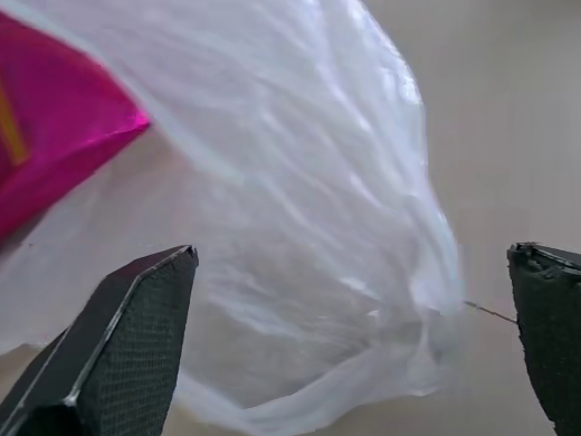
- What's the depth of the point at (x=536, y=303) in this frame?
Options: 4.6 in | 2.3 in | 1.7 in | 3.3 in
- 3.3 in
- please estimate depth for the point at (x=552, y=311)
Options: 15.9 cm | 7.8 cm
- 7.8 cm
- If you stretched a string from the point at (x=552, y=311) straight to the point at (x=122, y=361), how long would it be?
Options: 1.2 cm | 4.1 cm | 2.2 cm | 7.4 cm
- 7.4 cm
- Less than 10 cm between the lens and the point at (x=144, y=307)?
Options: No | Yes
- Yes
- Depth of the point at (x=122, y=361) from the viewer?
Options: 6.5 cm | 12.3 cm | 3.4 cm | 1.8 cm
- 6.5 cm
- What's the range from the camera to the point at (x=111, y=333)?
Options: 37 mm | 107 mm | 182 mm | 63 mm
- 63 mm
